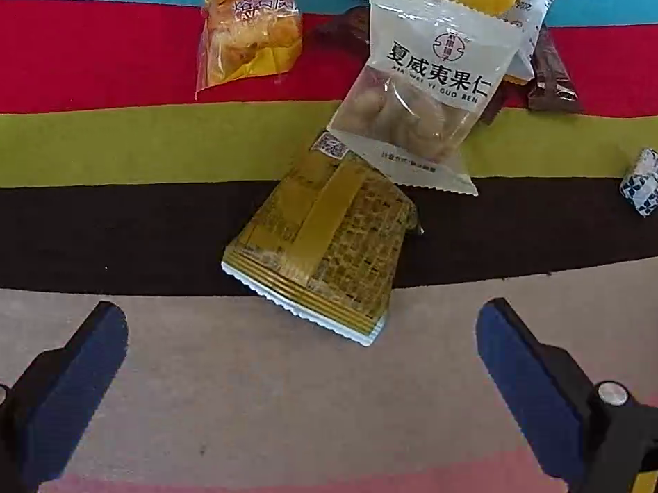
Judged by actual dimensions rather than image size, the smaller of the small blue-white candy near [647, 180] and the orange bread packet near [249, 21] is the small blue-white candy.
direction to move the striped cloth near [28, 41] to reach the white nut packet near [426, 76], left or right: right
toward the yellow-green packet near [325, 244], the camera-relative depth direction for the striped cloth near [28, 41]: closer
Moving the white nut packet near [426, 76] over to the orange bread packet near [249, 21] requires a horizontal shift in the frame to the left.
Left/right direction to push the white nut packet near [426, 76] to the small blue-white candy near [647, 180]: right.
